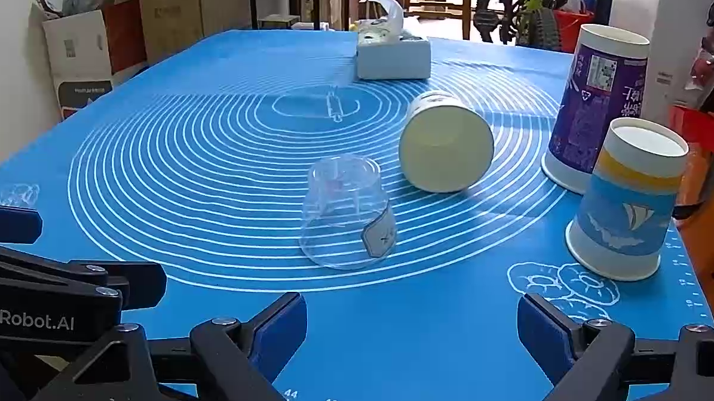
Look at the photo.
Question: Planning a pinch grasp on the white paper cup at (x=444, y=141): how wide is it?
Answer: ~6.7 cm.

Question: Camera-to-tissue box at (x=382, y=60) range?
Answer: ~51.1 cm.

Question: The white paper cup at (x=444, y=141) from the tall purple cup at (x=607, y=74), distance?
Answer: ~12.7 cm.

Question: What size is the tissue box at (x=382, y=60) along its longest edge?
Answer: ~8.9 cm.

